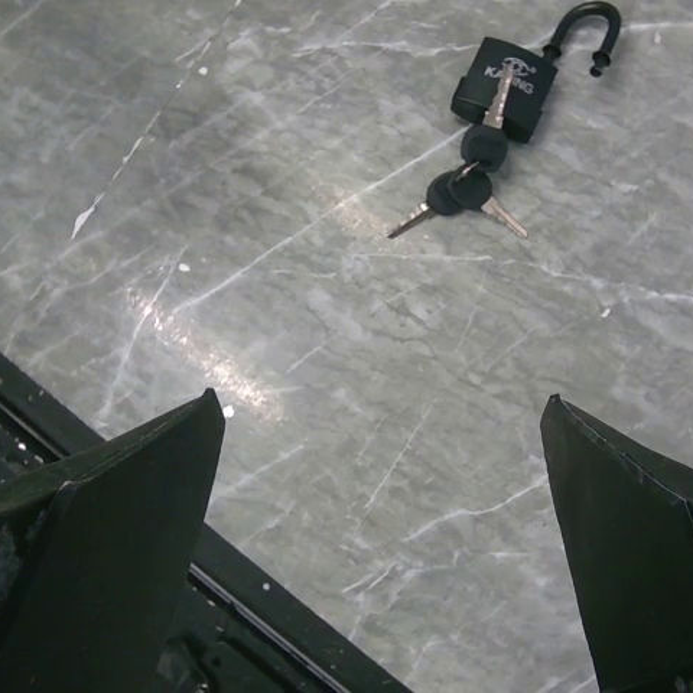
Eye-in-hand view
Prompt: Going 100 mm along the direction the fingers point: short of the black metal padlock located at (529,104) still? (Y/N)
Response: Y

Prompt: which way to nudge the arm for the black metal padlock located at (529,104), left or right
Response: right

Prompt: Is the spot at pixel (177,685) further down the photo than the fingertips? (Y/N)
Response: Y

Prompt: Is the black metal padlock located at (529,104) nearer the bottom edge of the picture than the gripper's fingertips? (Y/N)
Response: N

